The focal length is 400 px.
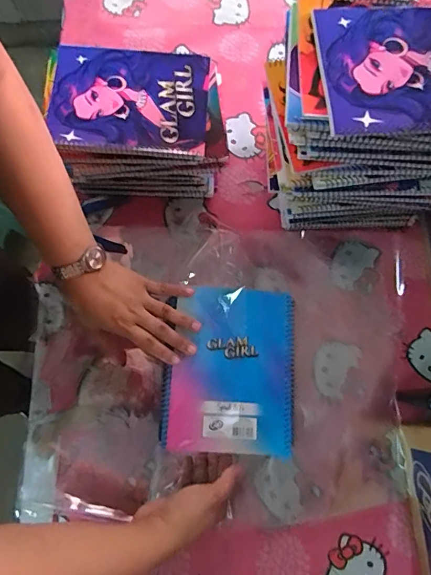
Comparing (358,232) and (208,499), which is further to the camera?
(358,232)

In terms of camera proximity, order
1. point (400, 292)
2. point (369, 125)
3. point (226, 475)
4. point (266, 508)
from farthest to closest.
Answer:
1. point (400, 292)
2. point (266, 508)
3. point (226, 475)
4. point (369, 125)

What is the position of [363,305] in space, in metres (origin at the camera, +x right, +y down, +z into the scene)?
(0.216, 0.026, 0.592)

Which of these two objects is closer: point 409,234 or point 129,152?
point 129,152

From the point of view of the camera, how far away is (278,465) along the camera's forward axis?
0.528 metres

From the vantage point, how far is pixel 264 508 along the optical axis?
20.01 inches

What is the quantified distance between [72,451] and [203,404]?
0.188 m

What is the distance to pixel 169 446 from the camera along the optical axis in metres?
0.477

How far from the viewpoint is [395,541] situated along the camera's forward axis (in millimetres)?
511

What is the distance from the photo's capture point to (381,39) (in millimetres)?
418

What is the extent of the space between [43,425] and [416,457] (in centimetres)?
47.2

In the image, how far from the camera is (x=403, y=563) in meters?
0.504

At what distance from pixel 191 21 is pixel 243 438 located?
68.3 centimetres

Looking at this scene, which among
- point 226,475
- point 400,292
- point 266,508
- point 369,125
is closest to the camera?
point 369,125

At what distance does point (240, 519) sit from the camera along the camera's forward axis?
1.640 ft

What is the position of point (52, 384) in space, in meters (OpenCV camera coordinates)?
(-0.217, 0.128, 0.537)

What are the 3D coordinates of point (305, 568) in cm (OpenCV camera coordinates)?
(11.0, 34.3, 49.4)

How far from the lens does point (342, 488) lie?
530mm

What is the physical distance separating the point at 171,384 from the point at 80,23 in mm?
628

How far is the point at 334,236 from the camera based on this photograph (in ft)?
2.007

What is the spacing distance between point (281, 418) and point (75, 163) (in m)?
0.403

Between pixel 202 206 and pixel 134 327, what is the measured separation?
0.753 feet

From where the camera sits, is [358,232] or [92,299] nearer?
[92,299]
